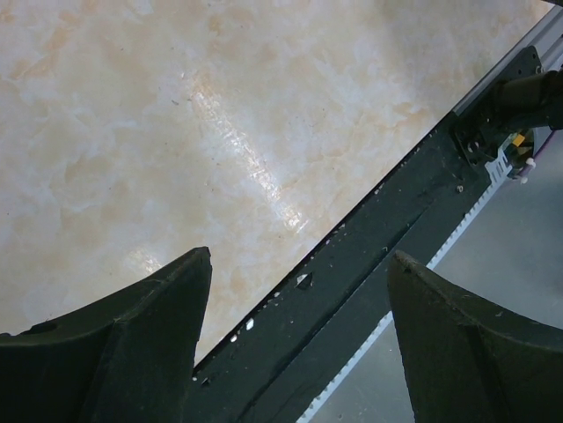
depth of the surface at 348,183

About 0.380 metres

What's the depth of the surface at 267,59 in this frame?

About 0.330 metres

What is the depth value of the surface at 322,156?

About 0.363 metres

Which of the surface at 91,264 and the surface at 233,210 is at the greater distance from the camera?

The surface at 233,210

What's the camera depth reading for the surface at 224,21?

About 0.309 metres

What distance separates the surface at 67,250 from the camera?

About 0.271 metres

